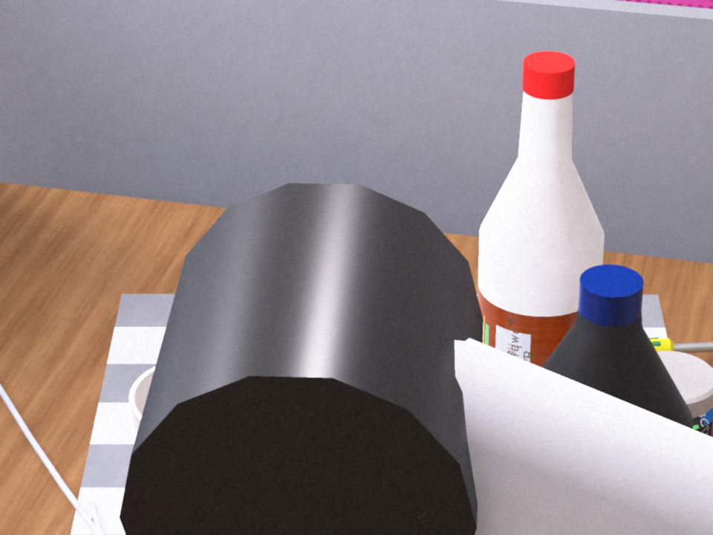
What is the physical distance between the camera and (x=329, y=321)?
613mm

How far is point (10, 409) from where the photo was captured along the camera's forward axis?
1436 millimetres

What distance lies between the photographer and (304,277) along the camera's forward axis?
0.635m

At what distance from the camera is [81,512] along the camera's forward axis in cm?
133.6

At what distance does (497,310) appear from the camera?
4.167 feet

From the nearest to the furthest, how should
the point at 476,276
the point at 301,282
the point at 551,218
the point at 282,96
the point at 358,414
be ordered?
1. the point at 358,414
2. the point at 301,282
3. the point at 551,218
4. the point at 476,276
5. the point at 282,96

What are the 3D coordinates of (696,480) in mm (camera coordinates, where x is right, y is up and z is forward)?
(102, -64, 630)

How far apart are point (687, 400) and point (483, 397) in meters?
0.641

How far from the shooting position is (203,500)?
61.3cm

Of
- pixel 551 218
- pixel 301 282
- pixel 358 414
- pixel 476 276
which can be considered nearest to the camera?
pixel 358 414

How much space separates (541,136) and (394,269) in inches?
23.03

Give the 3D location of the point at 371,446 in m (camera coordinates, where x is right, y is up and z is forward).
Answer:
(0.004, -0.051, 0.599)

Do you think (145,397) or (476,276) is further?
(476,276)

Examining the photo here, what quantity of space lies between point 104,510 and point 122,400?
0.125 meters

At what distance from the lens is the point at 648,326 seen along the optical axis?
152.7 cm

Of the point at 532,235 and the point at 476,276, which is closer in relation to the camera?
the point at 532,235

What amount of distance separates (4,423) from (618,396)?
577mm

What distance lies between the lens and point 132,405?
125.0cm

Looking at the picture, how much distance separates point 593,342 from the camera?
3.234 feet

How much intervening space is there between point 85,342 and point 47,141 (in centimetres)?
33.0

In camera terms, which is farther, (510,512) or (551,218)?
(551,218)

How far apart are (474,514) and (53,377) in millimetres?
902

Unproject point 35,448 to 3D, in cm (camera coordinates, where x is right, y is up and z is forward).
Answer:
(-21.5, -12.1, 139.7)
